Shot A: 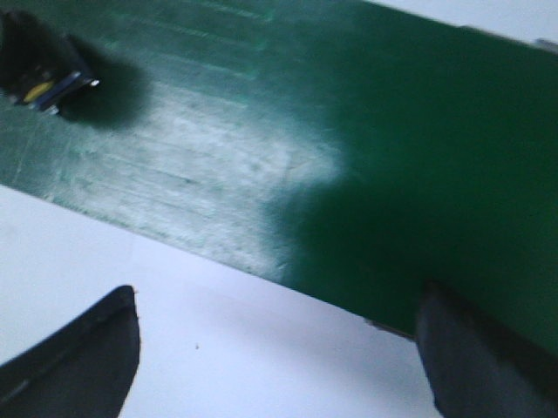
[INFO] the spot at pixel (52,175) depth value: 9 inches
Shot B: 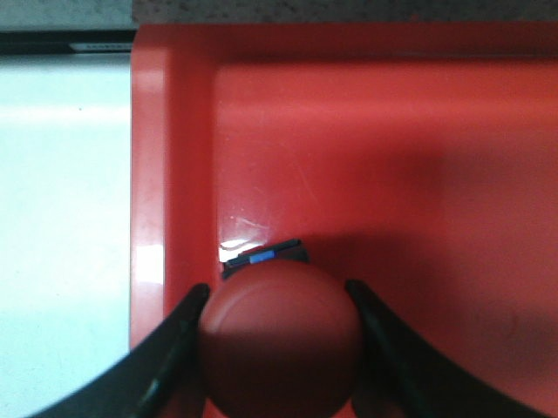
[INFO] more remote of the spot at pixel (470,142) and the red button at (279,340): the spot at pixel (470,142)
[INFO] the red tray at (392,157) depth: 7 inches
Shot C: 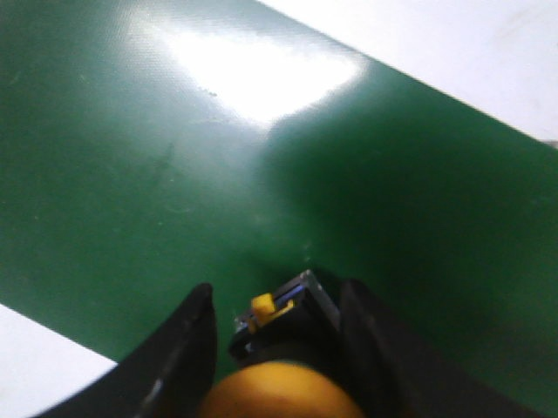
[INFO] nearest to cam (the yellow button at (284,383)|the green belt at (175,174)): the yellow button
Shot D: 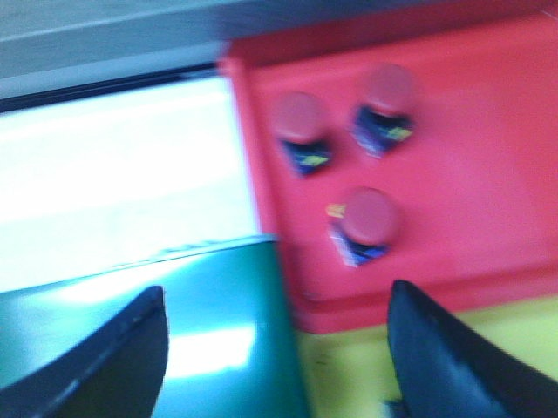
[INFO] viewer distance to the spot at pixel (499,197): 14 inches
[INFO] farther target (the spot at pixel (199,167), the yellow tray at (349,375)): the spot at pixel (199,167)
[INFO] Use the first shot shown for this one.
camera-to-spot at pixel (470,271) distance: 8 inches
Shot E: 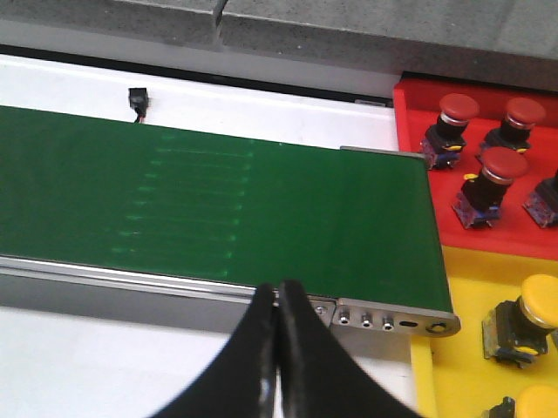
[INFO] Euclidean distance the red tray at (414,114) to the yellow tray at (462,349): 12 inches
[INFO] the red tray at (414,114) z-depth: 21 inches
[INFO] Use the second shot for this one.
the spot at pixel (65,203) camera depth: 7 inches
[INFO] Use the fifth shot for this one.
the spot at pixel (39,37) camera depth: 21 inches
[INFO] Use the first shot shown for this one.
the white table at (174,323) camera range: 11 inches
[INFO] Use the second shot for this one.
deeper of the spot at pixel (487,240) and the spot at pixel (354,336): the spot at pixel (487,240)
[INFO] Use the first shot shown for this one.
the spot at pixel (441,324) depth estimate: 4 inches
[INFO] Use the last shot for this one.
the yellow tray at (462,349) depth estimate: 13 inches
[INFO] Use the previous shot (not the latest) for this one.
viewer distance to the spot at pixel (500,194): 14 inches
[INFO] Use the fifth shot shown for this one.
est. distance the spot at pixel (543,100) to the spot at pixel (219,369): 22 inches
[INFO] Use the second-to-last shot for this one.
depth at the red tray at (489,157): 14 inches
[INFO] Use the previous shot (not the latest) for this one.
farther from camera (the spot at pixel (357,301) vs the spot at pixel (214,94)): the spot at pixel (214,94)
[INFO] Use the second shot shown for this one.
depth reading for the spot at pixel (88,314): 7 inches
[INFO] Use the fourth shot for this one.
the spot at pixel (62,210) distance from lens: 14 inches
